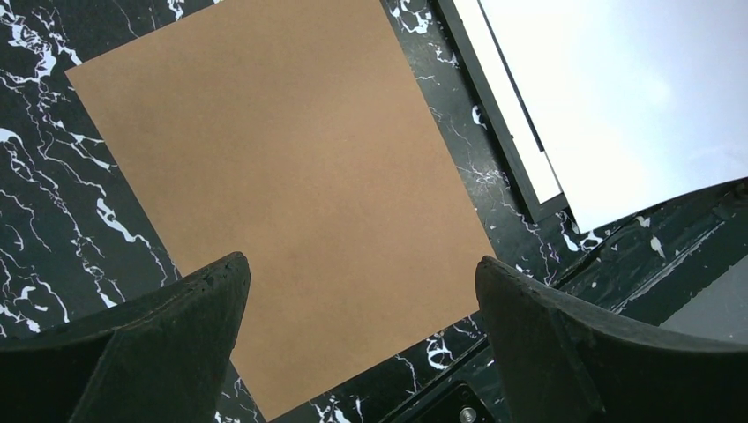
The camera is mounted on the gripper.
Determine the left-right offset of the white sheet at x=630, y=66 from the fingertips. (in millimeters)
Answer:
Right 297 millimeters.
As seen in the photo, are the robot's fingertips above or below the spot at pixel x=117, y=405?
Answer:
Above.
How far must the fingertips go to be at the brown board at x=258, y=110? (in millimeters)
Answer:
Roughly 280 millimeters.
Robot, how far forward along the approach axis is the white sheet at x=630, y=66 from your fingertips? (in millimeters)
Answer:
Roughly 316 millimeters.
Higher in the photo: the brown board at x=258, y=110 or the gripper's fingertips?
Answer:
The brown board at x=258, y=110.
